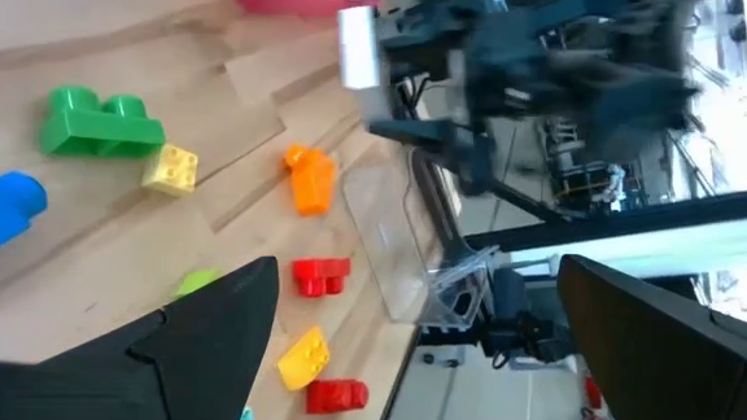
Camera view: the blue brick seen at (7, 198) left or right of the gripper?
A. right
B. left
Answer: B
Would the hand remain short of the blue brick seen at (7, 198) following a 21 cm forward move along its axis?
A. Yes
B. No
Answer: B
